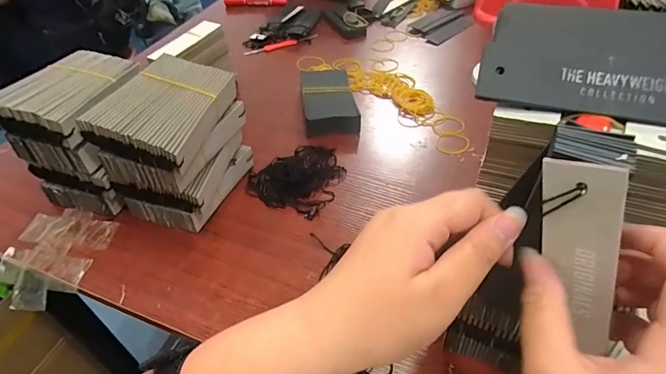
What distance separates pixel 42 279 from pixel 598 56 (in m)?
0.539

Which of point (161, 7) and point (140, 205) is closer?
point (140, 205)

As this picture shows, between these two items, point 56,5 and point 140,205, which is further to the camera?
point 56,5

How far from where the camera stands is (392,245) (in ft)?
0.666

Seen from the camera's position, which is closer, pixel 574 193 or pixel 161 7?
pixel 574 193

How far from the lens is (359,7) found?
2.905ft

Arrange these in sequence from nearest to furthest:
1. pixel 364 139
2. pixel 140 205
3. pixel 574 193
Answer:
1. pixel 574 193
2. pixel 140 205
3. pixel 364 139

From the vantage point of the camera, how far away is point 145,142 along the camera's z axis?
1.292 ft

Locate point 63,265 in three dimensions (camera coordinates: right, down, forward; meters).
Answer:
(-0.297, 0.086, 0.464)

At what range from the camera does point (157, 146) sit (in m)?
0.392

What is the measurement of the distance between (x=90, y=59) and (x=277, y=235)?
0.299 meters

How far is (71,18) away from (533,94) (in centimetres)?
161.1

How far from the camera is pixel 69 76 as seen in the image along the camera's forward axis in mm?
452

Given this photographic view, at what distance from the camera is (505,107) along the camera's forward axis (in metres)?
0.222

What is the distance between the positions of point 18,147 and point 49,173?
0.044 metres

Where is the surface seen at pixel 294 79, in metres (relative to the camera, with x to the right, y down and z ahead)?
(-0.067, -0.187, 0.733)

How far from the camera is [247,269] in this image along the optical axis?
0.463 m

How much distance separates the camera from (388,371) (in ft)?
1.217

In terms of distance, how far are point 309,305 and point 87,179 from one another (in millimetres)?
375

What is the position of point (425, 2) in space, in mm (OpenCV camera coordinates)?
(200, -400, 912)

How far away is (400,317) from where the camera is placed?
19.4cm

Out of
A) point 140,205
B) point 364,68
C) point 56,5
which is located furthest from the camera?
point 56,5

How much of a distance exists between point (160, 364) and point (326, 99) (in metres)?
0.453
